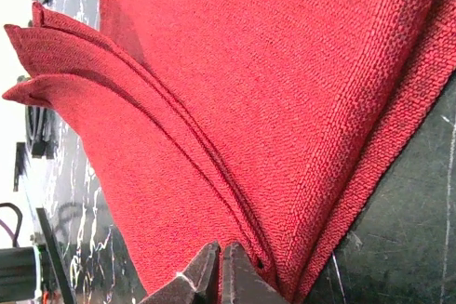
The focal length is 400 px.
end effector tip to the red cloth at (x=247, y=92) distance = 5.9 cm
